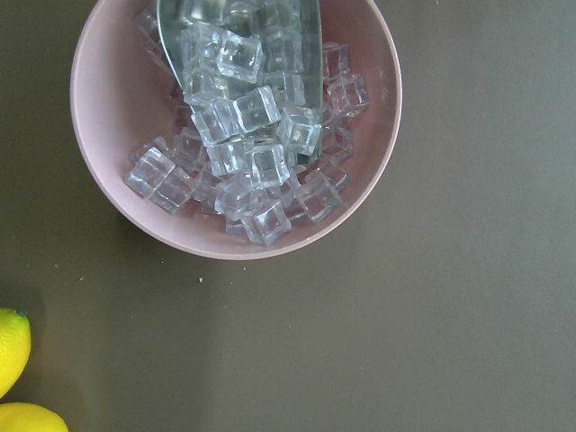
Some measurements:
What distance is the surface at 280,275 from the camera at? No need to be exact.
Roughly 14 inches

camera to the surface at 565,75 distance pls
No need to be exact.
Roughly 14 inches

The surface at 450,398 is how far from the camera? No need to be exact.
Roughly 14 inches

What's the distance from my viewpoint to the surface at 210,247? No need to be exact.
Roughly 10 inches

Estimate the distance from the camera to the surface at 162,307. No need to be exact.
Roughly 14 inches

